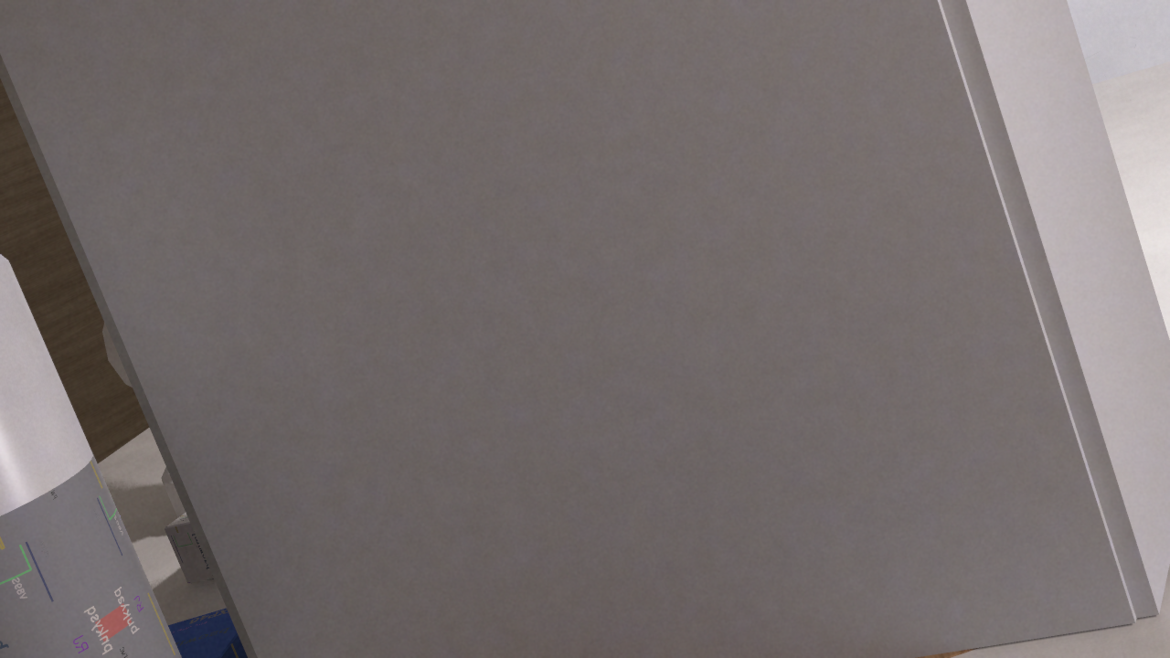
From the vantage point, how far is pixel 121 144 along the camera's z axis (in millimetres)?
716

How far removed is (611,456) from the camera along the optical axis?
0.69 m

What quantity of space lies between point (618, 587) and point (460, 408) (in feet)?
0.29

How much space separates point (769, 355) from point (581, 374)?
0.07 m

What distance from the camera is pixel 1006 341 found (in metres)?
0.62

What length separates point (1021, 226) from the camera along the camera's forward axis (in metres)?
0.61

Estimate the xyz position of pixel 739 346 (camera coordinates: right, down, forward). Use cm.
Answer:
(5.3, 0.6, 65.2)

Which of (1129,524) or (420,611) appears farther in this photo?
(420,611)

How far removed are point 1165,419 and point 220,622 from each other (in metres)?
0.44

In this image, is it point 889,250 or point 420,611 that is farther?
point 420,611

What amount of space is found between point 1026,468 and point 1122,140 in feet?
2.51

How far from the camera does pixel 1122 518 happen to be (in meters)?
0.63

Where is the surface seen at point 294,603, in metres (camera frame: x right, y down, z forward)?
(-0.115, 0.109, 0.759)

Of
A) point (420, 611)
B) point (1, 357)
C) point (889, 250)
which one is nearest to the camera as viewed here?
point (889, 250)

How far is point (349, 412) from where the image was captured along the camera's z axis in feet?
2.36

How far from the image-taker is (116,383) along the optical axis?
4.12 meters

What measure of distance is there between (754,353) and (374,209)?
0.481 ft

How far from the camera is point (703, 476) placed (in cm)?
67.4

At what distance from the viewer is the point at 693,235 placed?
645mm

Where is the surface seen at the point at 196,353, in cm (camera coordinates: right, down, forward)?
(-14.9, 0.9, 73.6)

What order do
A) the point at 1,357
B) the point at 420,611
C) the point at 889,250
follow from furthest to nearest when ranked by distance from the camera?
the point at 420,611 → the point at 1,357 → the point at 889,250

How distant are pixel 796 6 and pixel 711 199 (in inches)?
2.81

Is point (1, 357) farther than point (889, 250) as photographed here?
Yes
